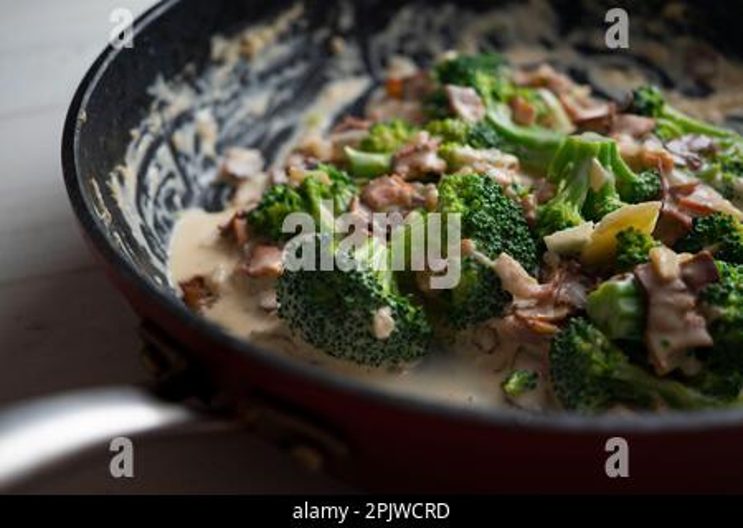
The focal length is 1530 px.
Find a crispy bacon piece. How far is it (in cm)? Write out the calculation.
Pixel: (671, 317)
Endpoints: (669, 249), (679, 367)
Span in pixels = √((679 - 669)² + (367 - 249)²) = 118 px
Actual span ≈ 3.4 cm
Depth = focal length × actual span / span in pixels = 1530 × 3.4 / 118 = 44.1 cm
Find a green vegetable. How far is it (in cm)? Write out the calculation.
Pixel: (608, 375)
Endpoints: (550, 353), (714, 405)
Span in pixels = √((714 - 550)² + (405 - 353)²) = 172 px
Actual span ≈ 5.0 cm
Depth = focal length × actual span / span in pixels = 1530 × 5.0 / 172 = 44.5 cm
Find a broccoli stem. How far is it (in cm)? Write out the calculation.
Pixel: (524, 139)
Endpoints: (486, 114), (553, 157)
Span in pixels = √((553 - 486)² + (157 - 114)²) = 80 px
Actual span ≈ 2.9 cm
Depth = focal length × actual span / span in pixels = 1530 × 2.9 / 80 = 55.5 cm
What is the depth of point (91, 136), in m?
0.502
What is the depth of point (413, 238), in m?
0.484
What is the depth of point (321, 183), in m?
0.528
